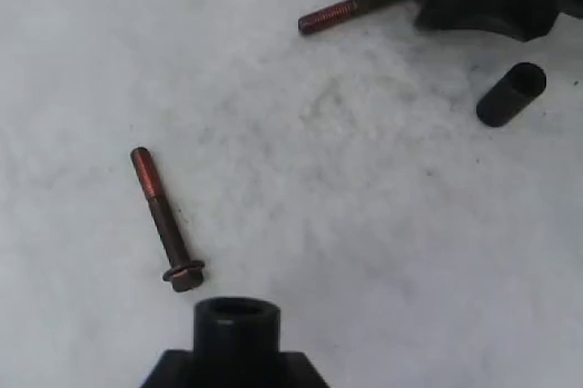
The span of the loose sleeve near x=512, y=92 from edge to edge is 0.7 in.
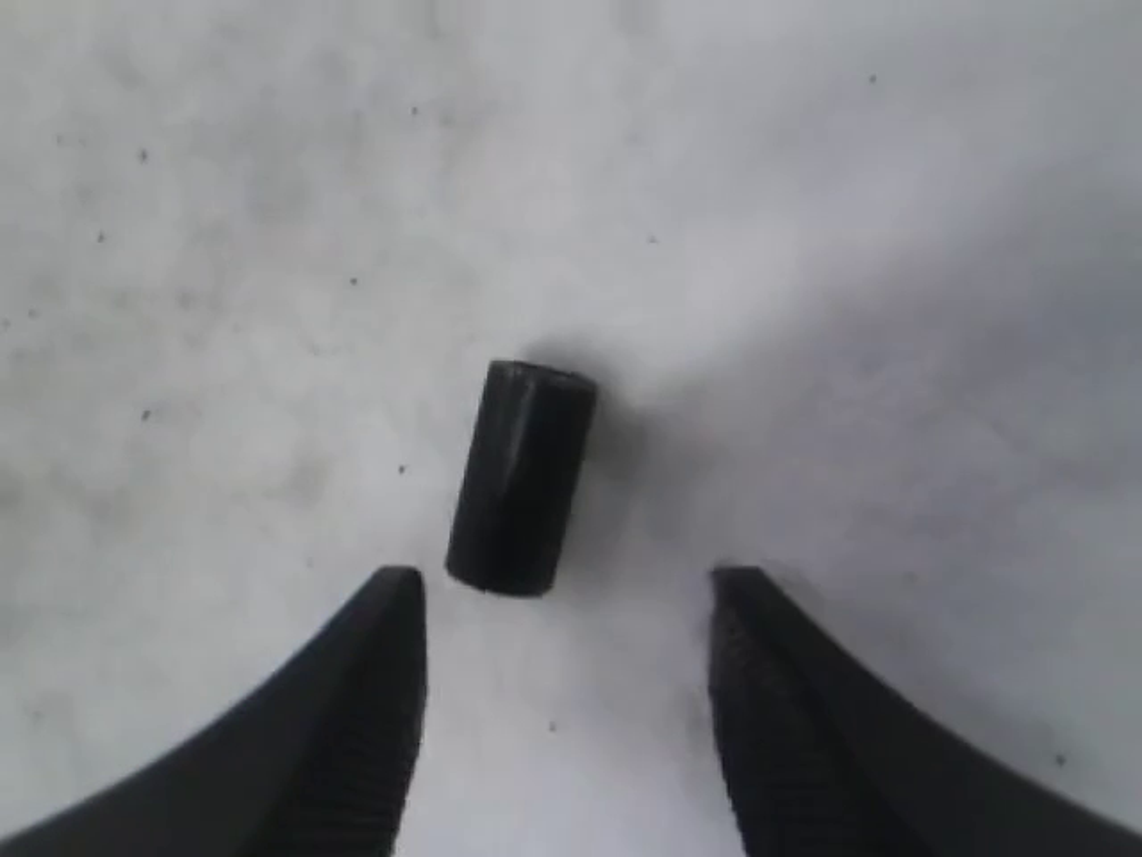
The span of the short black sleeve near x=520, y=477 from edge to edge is 0.6 in.
